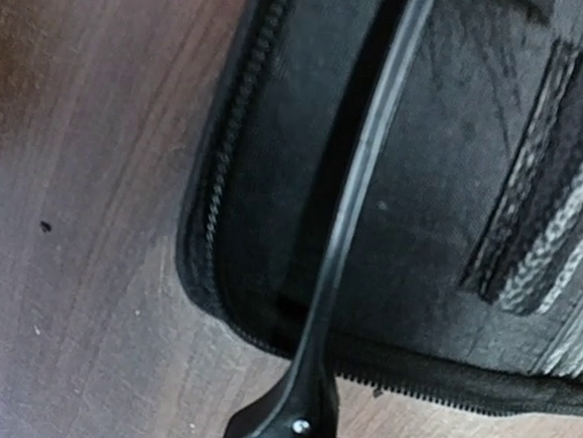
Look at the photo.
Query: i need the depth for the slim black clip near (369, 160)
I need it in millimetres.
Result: 103mm
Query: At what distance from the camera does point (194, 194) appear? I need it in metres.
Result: 0.119m
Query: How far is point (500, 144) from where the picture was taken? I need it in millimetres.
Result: 95mm
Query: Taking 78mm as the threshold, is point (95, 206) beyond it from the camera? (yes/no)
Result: Yes
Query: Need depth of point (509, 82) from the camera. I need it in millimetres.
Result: 90mm
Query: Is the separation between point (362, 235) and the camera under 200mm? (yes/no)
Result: Yes
